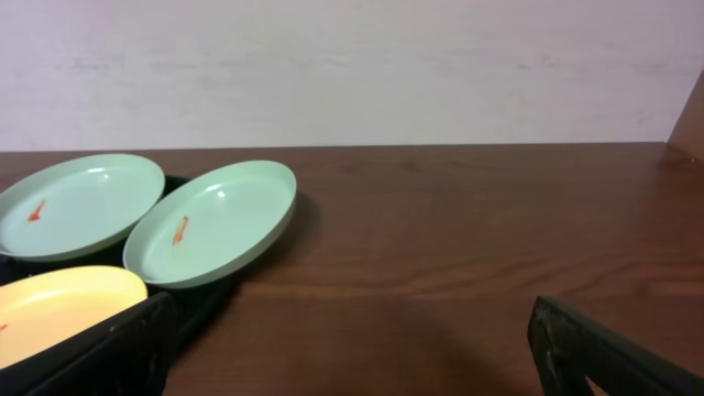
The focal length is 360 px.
The left/right displacement of the black tray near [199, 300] relative to the tool tip is 12.8cm left.
The distance separating the yellow plate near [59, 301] from the fingertips is 33.6cm.
